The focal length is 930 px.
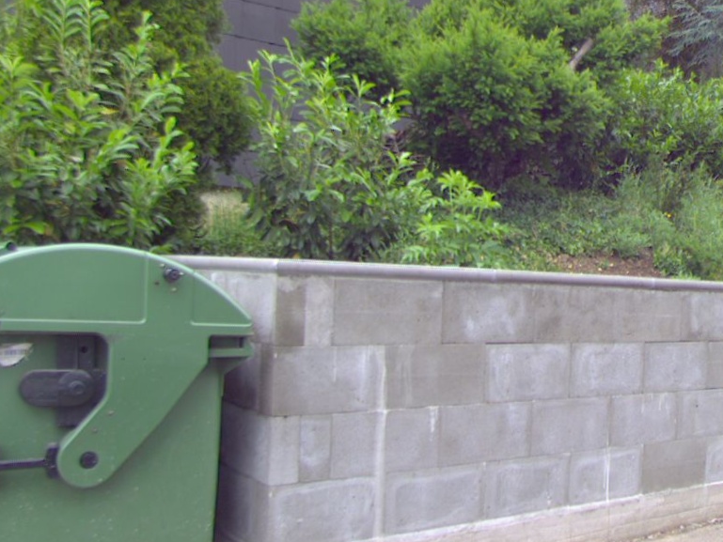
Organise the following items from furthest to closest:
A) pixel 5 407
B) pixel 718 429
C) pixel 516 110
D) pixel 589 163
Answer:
pixel 589 163 → pixel 516 110 → pixel 718 429 → pixel 5 407

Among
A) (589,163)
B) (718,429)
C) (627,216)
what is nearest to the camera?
(718,429)

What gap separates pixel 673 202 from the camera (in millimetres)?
7884

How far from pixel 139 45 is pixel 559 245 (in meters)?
3.13

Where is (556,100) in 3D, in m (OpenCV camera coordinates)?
(1.44, -1.22, 6.81)

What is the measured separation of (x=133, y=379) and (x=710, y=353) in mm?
2980

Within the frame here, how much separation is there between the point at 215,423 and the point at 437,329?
975mm

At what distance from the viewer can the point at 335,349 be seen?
3664 millimetres

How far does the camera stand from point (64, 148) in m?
4.58

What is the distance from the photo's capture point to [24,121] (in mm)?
4886

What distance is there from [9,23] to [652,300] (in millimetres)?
3335

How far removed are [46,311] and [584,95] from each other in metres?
4.60

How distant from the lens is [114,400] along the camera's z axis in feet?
10.4

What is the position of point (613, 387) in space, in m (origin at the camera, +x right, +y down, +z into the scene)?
(1.22, 0.54, 4.40)

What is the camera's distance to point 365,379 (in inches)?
147

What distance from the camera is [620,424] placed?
4382mm

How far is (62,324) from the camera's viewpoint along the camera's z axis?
3.12 m

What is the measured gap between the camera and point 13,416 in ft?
10.3

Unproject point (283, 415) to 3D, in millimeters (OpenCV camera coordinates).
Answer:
(-274, 515, 3574)

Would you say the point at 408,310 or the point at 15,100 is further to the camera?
the point at 15,100

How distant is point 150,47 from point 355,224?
4.48 ft

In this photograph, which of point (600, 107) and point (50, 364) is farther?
point (600, 107)

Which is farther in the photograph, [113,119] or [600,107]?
[600,107]
